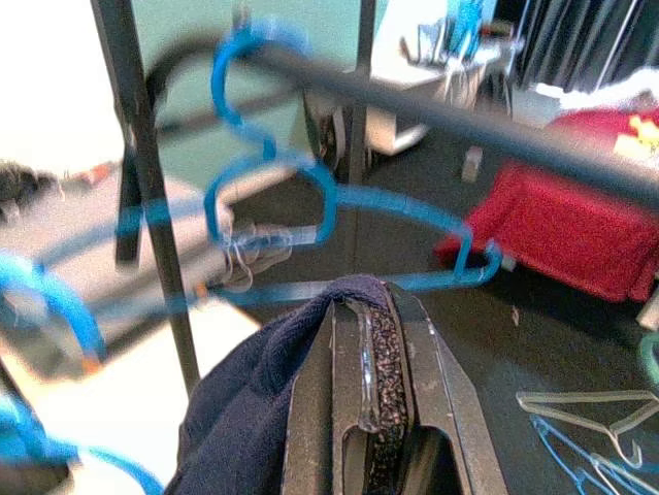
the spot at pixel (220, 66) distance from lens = 0.214 metres
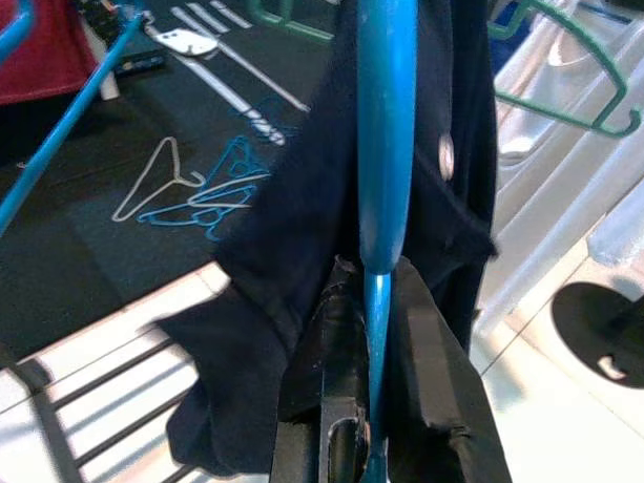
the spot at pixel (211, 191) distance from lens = 1.217 metres
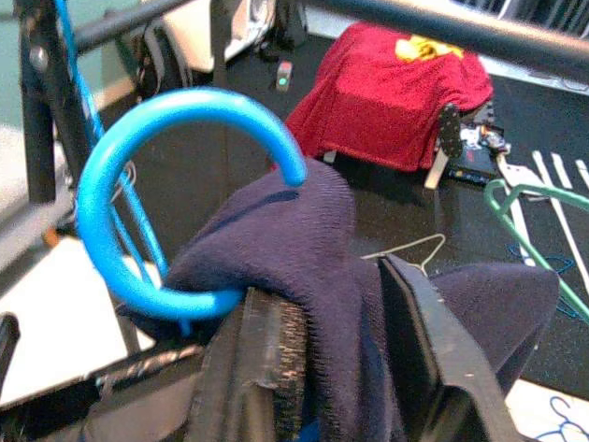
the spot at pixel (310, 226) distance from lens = 0.094 metres
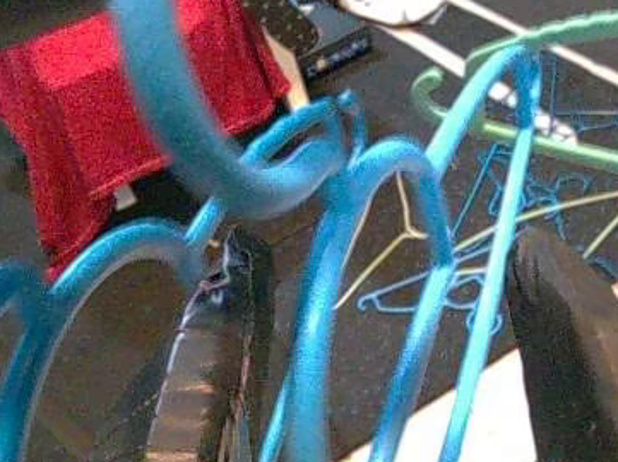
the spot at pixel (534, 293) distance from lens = 0.090 metres
